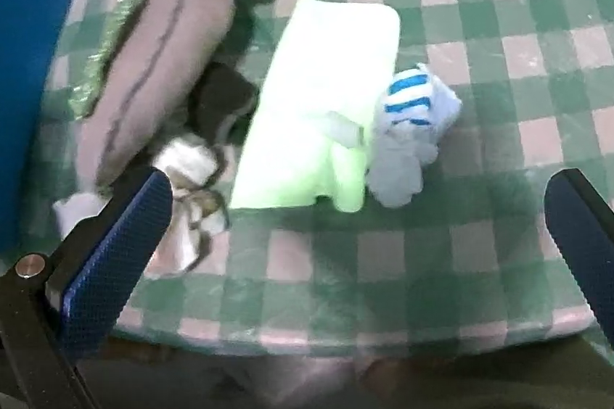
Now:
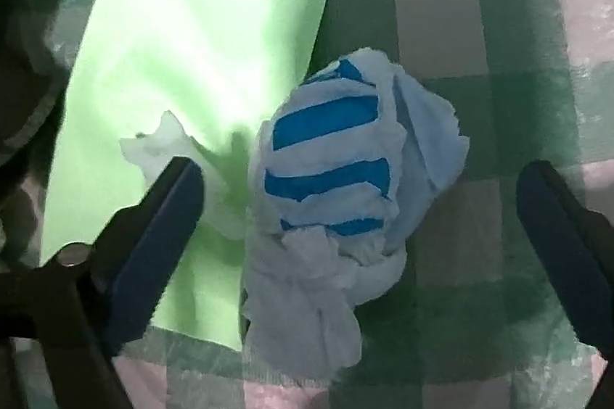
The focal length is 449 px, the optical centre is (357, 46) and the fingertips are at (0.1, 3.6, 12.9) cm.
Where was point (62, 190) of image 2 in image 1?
[255, 143]
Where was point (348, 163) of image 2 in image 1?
[417, 97]
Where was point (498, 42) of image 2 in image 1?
[475, 69]
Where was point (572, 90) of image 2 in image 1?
[510, 89]
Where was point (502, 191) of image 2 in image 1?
[480, 132]
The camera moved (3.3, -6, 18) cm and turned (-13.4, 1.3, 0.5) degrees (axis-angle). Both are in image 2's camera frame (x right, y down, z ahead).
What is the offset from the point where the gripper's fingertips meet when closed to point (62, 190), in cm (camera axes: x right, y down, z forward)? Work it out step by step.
Match in image 1: (255, 143)
Lens distortion: too large to triangulate
Estimated depth ≈ 14.0 cm
Right of the camera ≈ -11.5 cm
Down from the camera ≈ 5.6 cm
From the fingertips = (right, down, depth) - fingertips = (-11.5, 5.6, 14.0) - (0.1, 3.6, 12.9) = (-11.6, 2.0, 1.1) cm
If I closed now, would that point be between the fingertips? no
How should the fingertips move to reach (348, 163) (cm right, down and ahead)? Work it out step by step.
Match in image 1: (417, 97)
Lens distortion: small
With the camera's turn undone = (417, 97) rotated by (13.4, -1.3, -0.5) degrees = (407, -9)
Disparity in y = -9 - 163 = -172 px
Pixels from centre = -9 - 46 = -55 px
Depth = (focal length · move down - pixels from centre · move ahead) / disparity = (449 · (-6) - (-55) · 18) / (-172) = (-2694 - (-990)) / (-172) = -1704 / (-172) = 9.9 cm
Right of the camera = (x - centre x) · depth / focal length = (348 - 357) · 9.9 / 449 = -0.2 cm
Down from the camera = (y - centre y) · depth / focal length = (163 - 46) · 9.9 / 449 = 2.6 cm
From the fingertips = (right, down, depth) - fingertips = (-0.2, 2.6, 9.9) - (0.1, 3.6, 12.9) = (-0.3, -1.0, -3.0) cm
If I closed now, would that point be between the fingertips? maybe
